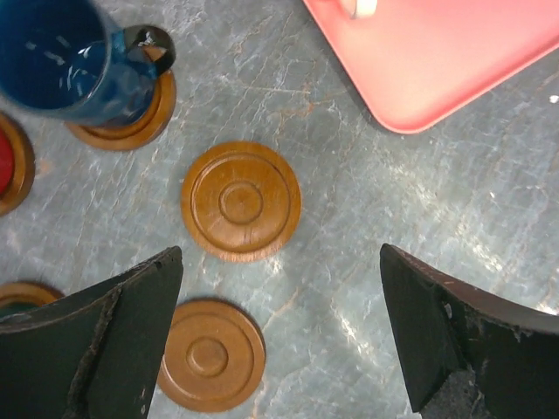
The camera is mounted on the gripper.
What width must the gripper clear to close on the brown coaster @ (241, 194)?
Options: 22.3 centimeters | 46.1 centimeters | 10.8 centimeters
10.8 centimeters
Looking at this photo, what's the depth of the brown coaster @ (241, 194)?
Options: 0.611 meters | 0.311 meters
0.311 meters
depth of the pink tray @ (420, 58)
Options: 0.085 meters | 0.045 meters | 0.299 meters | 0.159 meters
0.299 meters
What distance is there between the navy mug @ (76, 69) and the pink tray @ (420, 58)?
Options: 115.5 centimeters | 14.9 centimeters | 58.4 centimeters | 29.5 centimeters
29.5 centimeters
